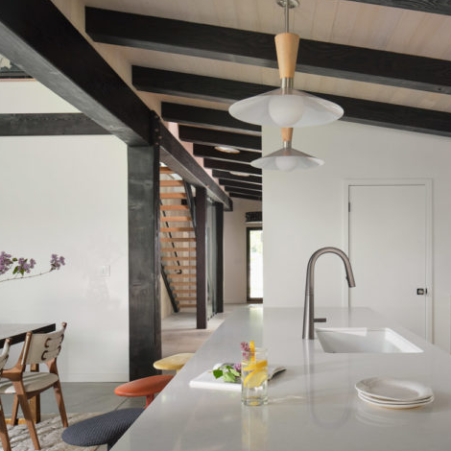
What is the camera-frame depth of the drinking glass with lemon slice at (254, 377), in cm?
166.3
